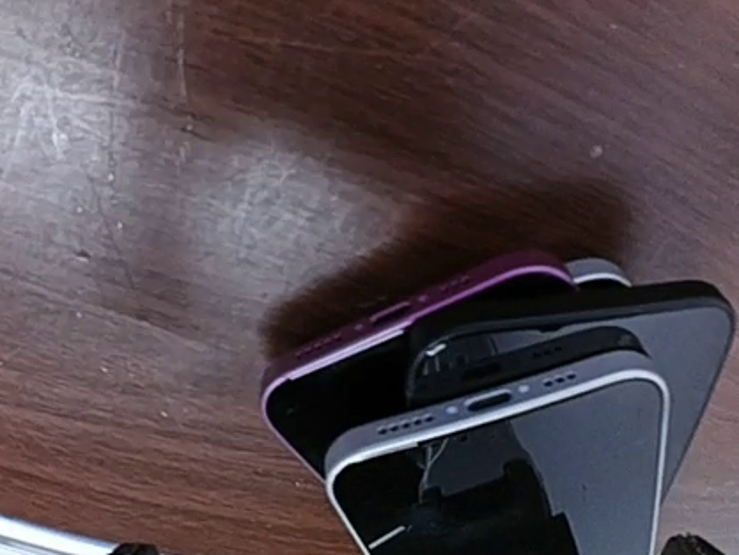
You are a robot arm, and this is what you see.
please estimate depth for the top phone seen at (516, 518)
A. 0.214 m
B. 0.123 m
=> B
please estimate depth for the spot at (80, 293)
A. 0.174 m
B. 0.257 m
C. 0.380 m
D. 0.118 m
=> D
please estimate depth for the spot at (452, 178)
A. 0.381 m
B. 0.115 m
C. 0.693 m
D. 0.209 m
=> B
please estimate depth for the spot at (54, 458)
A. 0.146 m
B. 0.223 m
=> A
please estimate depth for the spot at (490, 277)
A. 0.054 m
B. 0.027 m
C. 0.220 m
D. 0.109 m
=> D
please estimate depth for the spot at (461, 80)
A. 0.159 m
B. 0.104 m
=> B
